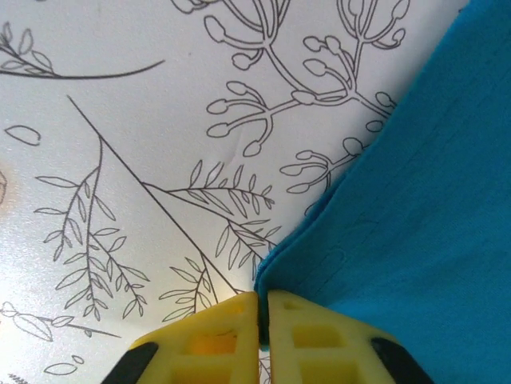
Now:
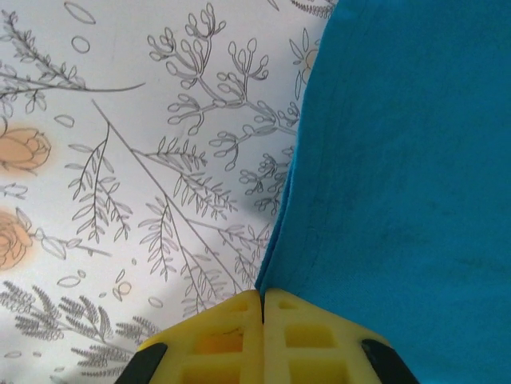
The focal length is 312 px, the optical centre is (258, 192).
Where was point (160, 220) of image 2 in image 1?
[194, 290]
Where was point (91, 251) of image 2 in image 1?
[89, 331]
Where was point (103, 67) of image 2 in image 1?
[83, 30]
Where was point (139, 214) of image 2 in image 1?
[160, 282]
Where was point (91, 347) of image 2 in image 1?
out of view
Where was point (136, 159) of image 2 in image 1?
[152, 199]
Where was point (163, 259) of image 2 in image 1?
hidden
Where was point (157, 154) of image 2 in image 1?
[188, 189]
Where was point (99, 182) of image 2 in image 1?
[93, 234]
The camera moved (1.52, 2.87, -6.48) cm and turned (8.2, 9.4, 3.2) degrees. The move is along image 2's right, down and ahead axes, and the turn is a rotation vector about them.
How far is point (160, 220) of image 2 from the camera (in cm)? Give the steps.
Match in image 1: (194, 290)
Lens distortion: small
Without the rotation = (194, 290) rotated by (-8.2, -9.4, -3.2) degrees = (140, 354)
Shift in y = 354 - 220 = 134 px
Pixels from centre = 354 - 192 = 162 px
Depth = (focal length * move down - pixels from centre * move ahead) / shift = (312 * 2.87 - 162 * (-6.48)) / 134 = (895.44 - (-1049.76)) / 134 = 1945.2 / 134 = 14.5 cm
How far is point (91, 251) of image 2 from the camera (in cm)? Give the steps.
Match in image 1: (89, 331)
Lens distortion: small
Without the rotation = (89, 331) rotated by (-8.2, -9.4, -3.2) degrees = (7, 423)
Shift in y = 423 - 251 = 172 px
Pixels from centre = 423 - 192 = 231 px
Depth = (focal length * move down - pixels from centre * move ahead) / shift = (312 * 2.87 - 231 * (-6.48)) / 172 = (895.44 - (-1496.88)) / 172 = 2392.32 / 172 = 13.9 cm
